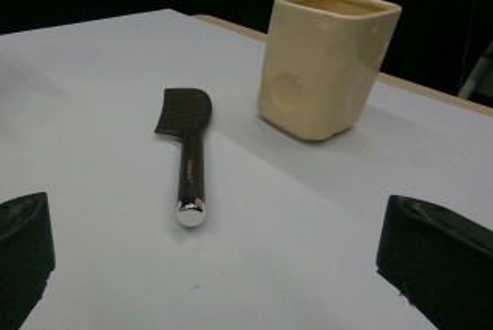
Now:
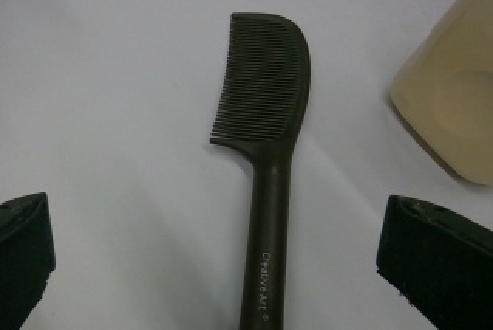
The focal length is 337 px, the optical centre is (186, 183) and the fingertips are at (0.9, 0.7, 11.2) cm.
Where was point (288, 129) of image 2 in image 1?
[201, 121]
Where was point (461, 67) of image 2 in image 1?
[276, 76]
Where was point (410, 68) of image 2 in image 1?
[260, 90]
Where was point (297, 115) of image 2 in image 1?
[205, 117]
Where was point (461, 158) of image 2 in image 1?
[298, 126]
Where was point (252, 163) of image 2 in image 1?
[180, 141]
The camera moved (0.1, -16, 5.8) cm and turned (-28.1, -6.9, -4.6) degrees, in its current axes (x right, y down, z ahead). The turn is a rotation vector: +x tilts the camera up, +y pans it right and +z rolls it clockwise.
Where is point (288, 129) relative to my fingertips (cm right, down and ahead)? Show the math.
Match in image 1: (201, 121)
Lens distortion: small
Corrected for the turn = (201, 121) rotated by (28.1, 6.9, 4.6) degrees = (267, -84)
Disparity in y = -84 − 129 = -213 px
Pixels from centre = -84 − 183 = -267 px
Depth = (focal length × move down − pixels from centre × move ahead) / disparity = (337 × (-16) − (-267) × 5.8) / (-213) = (-5392 − (-1548.6)) / (-213) = -3843.4 / (-213) = 18.0 cm
Right of the camera = (x − centre x) × depth / focal length = (288 − 186) × 18.0 / 337 = 5.4 cm
Down from the camera = (y − centre y) × depth / focal length = (129 − 183) × 18.0 / 337 = -2.9 cm
Offset = (right, down, depth) − fingertips = (5.4, -2.9, 18.0) − (0.9, 0.7, 11.2) = (4.5, -3.6, 6.8) cm
Between the fingers? no
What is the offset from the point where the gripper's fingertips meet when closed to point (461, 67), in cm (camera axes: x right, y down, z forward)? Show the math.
Match in image 1: (276, 76)
Lens distortion: small
Corrected for the turn = (276, 76) rotated by (28.1, 6.9, 4.6) degrees = (386, -162)
Disparity in y = -162 − 67 = -229 px
Pixels from centre = -162 − 183 = -345 px
Depth = (focal length × move down − pixels from centre × move ahead) / disparity = (337 × (-16) − (-345) × 5.8) / (-229) = (-5392 − (-2001)) / (-229) = -3391 / (-229) = 14.8 cm
Right of the camera ≈ 12.2 cm
Down from the camera ≈ -5.2 cm
Offset = (right, down, depth) − fingertips = (12.2, -5.2, 14.8) − (0.9, 0.7, 11.2) = (11.3, -5.9, 3.6) cm
Between the fingers? no
